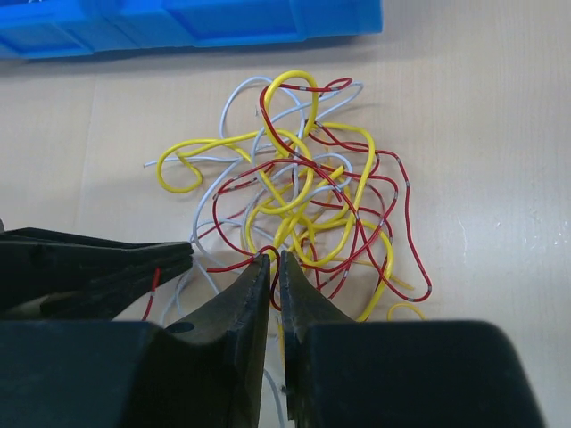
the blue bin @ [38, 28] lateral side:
left
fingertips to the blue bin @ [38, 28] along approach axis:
16 centimeters
